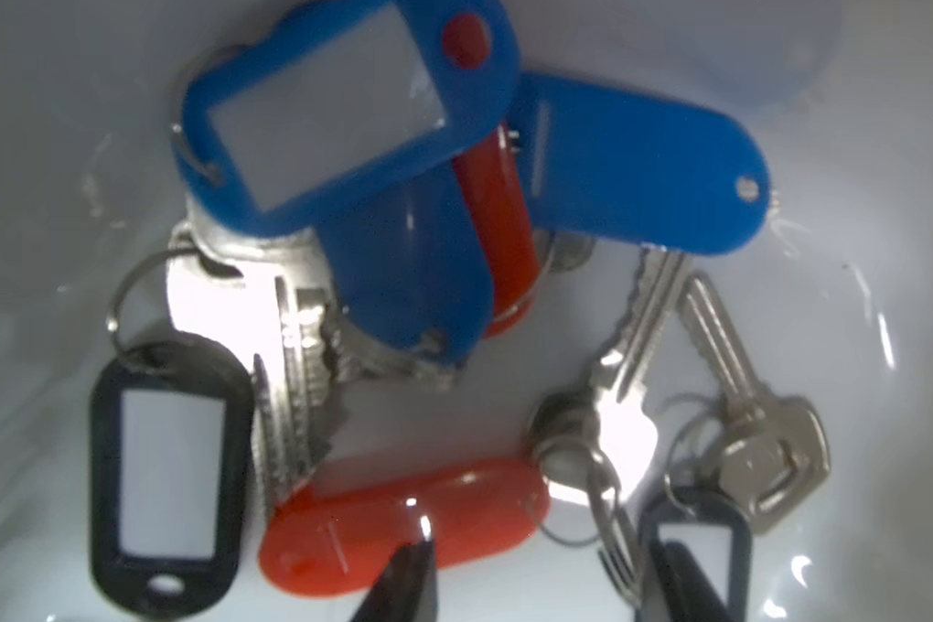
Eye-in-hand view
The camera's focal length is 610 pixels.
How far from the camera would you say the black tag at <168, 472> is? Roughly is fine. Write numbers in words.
Ten centimetres.

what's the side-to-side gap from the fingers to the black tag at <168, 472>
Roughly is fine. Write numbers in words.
Left by six centimetres.

